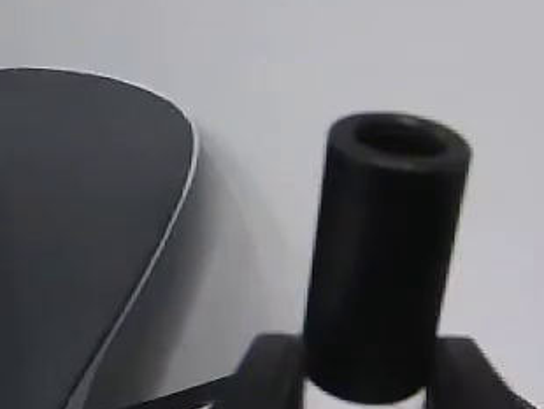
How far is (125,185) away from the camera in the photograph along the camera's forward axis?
1.015 metres

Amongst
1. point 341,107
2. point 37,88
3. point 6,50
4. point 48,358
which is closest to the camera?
point 341,107

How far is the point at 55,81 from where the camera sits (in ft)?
3.769

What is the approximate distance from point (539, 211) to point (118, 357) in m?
0.639

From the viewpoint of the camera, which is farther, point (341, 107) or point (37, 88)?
point (37, 88)

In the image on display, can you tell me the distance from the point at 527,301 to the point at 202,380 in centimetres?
45.3

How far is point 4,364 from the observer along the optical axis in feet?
3.456

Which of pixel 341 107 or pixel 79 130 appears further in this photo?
pixel 79 130

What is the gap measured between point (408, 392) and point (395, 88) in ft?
2.498

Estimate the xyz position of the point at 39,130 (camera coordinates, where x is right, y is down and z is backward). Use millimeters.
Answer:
(-290, -94, -1122)

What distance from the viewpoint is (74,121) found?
1097 mm

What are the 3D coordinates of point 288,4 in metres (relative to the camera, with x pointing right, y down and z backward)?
(0.018, -0.217, -0.933)

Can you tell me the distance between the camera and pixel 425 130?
10.4 cm

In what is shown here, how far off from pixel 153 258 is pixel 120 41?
320mm

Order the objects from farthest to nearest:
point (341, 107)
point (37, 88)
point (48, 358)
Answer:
point (37, 88)
point (48, 358)
point (341, 107)

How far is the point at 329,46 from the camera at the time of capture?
2.959ft

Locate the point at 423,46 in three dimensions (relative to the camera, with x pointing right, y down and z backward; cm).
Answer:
(14.7, -15.4, -82.7)

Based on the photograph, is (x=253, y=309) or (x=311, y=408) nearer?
(x=311, y=408)

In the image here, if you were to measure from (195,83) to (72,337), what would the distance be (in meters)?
0.323

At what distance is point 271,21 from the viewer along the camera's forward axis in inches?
37.53

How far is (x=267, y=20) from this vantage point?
955mm

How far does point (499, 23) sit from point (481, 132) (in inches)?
4.00

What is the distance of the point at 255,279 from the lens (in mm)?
1010
